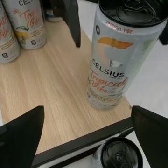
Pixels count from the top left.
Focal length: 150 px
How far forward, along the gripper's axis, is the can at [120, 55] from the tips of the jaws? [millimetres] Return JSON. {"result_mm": 28}
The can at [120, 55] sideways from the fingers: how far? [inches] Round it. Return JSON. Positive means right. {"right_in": 1}
